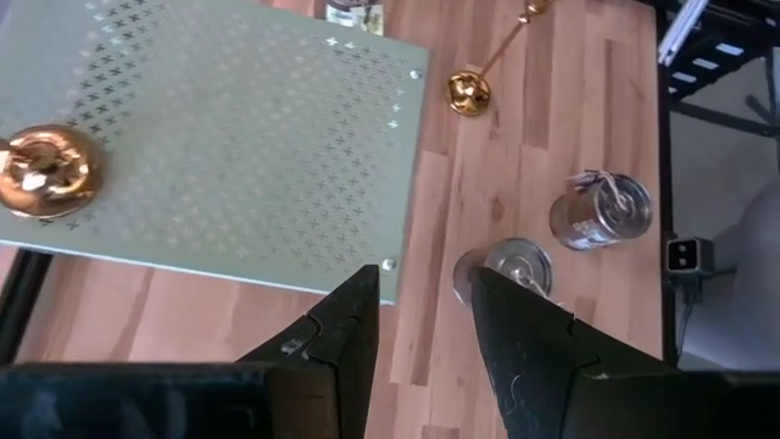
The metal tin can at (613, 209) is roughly 8 centimetres across.
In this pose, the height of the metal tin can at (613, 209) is 9 centimetres.
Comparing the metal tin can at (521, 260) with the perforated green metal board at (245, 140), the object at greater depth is the metal tin can.
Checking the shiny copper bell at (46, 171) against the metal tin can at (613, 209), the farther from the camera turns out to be the metal tin can.
